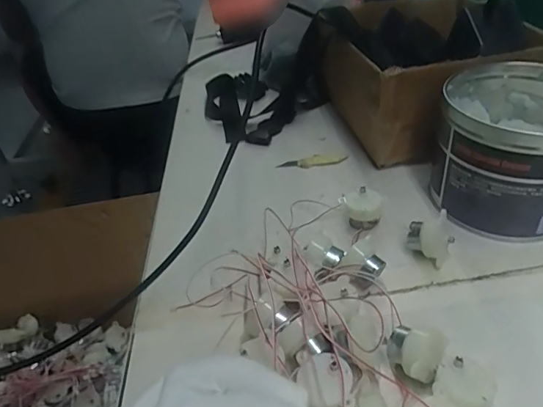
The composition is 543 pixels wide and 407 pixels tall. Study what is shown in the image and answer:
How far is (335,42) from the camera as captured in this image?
479 millimetres

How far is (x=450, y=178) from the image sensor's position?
36.6 centimetres

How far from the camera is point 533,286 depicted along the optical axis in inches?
12.54

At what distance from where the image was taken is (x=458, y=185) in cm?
35.6

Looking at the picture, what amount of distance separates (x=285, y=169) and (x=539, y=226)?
0.803 ft

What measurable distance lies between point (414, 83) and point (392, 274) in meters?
0.175

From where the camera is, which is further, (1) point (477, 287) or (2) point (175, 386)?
(1) point (477, 287)

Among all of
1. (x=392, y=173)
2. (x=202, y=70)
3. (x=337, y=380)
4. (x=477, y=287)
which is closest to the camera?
(x=337, y=380)

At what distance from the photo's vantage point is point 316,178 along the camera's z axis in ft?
1.488

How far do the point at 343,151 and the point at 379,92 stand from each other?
9.5 centimetres

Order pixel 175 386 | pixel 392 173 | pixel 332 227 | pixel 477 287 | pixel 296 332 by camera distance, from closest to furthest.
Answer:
pixel 175 386, pixel 296 332, pixel 477 287, pixel 332 227, pixel 392 173

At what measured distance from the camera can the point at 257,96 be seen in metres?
0.609

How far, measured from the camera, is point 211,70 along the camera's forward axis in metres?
0.655

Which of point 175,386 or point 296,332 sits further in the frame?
point 296,332

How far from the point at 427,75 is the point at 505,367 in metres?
0.249

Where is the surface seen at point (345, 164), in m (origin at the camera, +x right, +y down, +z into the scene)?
(0.078, -0.041, 0.463)

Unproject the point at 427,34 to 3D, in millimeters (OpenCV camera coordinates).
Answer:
(172, -187, 478)

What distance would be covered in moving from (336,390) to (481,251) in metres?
0.174

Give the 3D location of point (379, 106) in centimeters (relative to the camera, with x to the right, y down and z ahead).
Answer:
(10.2, -9.1, 41.1)

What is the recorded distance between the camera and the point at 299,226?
394 mm

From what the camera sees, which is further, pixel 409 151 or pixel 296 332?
pixel 409 151

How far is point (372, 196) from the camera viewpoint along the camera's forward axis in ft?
1.246

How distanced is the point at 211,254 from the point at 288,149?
0.182 m
